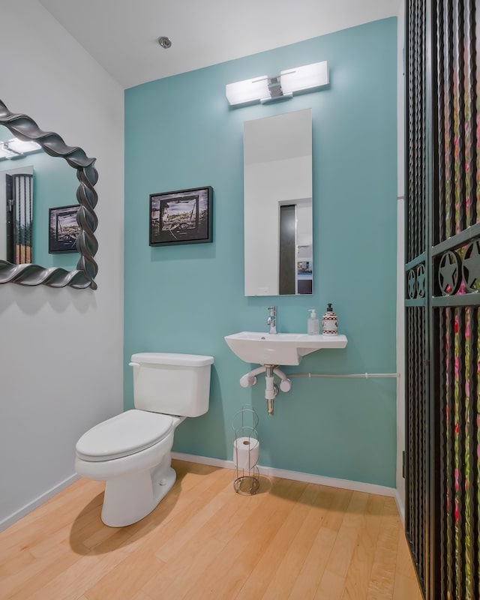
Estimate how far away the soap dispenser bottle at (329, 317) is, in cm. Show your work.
Opposite edges: (330, 303), (330, 334)
True span ~ 17.3 cm
Span in pixels = 334 - 303 = 31 px
Focal length ~ 330 px
Depth = focal length * true span / span in pixels = 330 * 17.3 / 31 = 184.2 cm
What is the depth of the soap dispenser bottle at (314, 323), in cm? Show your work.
Opposite edges: (313, 309), (313, 334)
True span ~ 14.4 cm
Span in pixels = 334 - 309 = 25 px
Depth = focal length * true span / span in pixels = 330 * 14.4 / 25 = 190.1 cm
